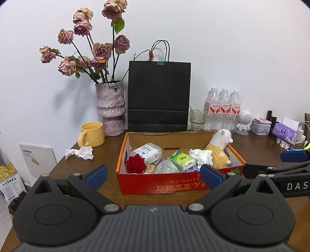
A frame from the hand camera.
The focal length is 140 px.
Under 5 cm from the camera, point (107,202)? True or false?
False
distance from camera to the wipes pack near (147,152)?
About 44.3 cm
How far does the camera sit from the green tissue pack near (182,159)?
About 40.7 cm
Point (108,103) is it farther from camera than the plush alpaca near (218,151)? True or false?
True
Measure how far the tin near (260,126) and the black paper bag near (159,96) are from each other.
About 60.4 cm
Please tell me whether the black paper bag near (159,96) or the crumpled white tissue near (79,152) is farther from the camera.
The black paper bag
